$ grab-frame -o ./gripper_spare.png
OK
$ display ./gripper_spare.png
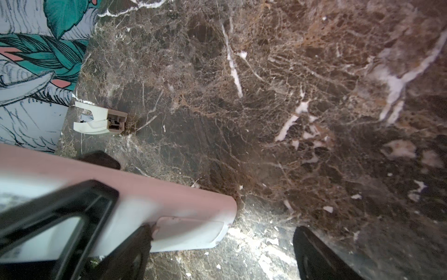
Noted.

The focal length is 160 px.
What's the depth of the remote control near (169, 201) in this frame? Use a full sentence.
The z-distance from the camera to the remote control near (169, 201) is 3.8 in.

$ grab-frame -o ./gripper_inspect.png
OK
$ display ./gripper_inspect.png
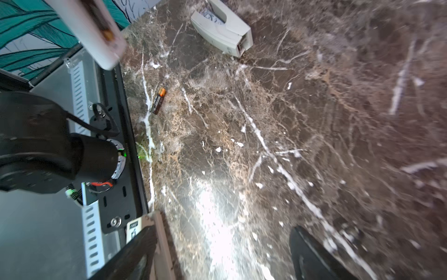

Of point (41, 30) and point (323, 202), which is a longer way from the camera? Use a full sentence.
Comparing point (323, 202) and point (41, 30), the more distant object is point (41, 30).

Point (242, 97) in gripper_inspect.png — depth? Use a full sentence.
The distance between the lens and point (242, 97) in gripper_inspect.png is 8.8 in.

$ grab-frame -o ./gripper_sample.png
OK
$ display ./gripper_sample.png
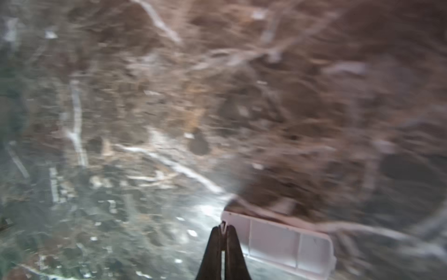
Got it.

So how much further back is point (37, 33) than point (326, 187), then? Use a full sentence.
The additional distance from the camera to point (37, 33), beyond point (326, 187), is 2.3 in.

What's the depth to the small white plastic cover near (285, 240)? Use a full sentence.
From the lens, the small white plastic cover near (285, 240) is about 3.5 in away.

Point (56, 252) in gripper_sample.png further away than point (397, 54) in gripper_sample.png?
yes

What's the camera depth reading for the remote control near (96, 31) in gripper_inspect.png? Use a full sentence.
The camera depth at the remote control near (96, 31) in gripper_inspect.png is 6.9 in.

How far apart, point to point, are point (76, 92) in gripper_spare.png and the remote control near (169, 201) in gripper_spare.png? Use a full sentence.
The remote control near (169, 201) in gripper_spare.png lies at a distance from point (76, 92) in gripper_spare.png of about 15.1 in.

